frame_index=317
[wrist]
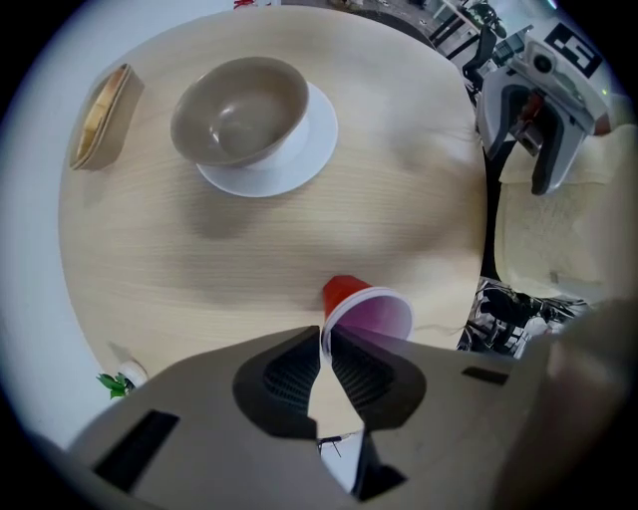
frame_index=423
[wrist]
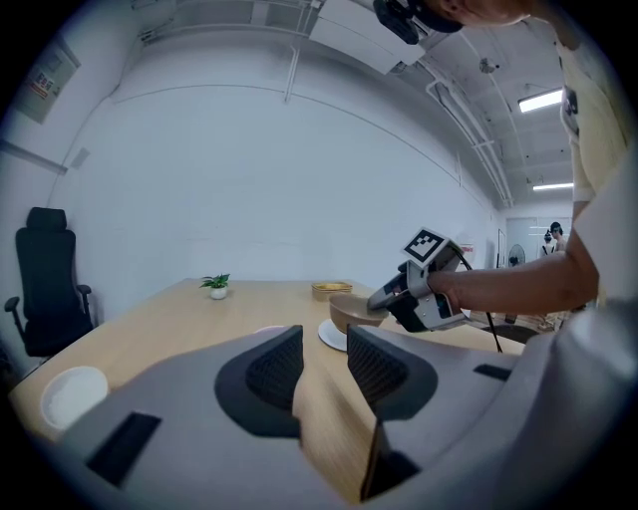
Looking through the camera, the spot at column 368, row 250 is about 44.3 inches away.
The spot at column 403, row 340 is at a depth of 2.7 inches.
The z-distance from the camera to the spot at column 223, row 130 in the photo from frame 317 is 4.7 inches.
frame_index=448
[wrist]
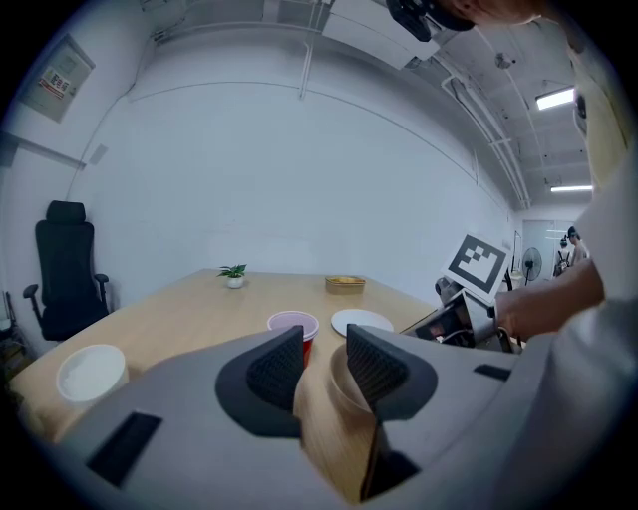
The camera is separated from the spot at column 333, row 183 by 37.8 inches.
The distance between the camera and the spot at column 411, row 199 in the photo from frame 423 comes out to 51.4 inches.
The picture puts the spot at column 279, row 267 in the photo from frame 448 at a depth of 35.6 inches.
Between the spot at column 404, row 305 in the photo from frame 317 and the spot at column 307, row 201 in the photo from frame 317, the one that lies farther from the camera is the spot at column 307, row 201 in the photo from frame 317.
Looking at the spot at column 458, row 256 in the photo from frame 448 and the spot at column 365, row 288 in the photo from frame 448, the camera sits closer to the spot at column 458, row 256 in the photo from frame 448.
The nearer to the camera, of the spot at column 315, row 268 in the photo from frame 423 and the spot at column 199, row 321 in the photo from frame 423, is the spot at column 199, row 321 in the photo from frame 423.
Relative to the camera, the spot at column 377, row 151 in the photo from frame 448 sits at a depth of 40.8 inches.
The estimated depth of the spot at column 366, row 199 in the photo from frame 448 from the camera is 40.8 inches.
